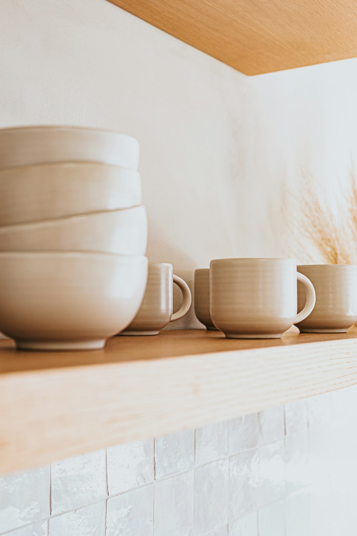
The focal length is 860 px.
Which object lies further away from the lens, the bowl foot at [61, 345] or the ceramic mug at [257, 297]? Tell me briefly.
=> The ceramic mug, by depth.
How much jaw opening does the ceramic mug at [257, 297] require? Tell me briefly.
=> Probably around 11.0 centimetres.
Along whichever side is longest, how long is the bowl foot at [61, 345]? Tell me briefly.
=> Around 7.6 centimetres, longest side.
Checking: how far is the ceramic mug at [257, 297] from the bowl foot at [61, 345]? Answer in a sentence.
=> My estimate is 24.6 centimetres.
